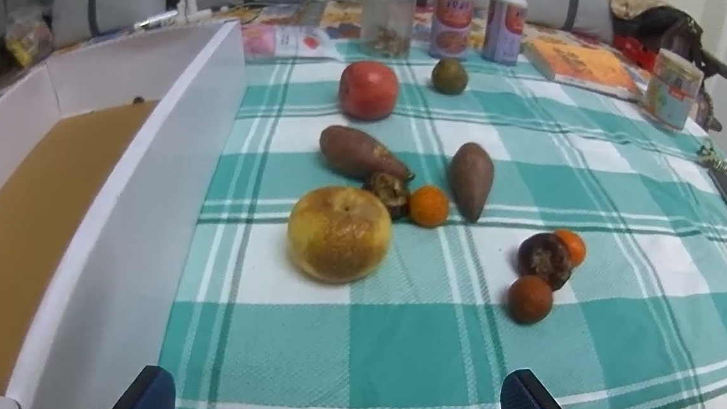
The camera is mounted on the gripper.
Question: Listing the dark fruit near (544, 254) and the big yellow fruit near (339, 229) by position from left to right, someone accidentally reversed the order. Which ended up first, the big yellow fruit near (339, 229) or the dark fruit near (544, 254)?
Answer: The dark fruit.

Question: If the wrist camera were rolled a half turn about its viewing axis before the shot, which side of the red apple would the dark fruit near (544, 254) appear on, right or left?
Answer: Left.

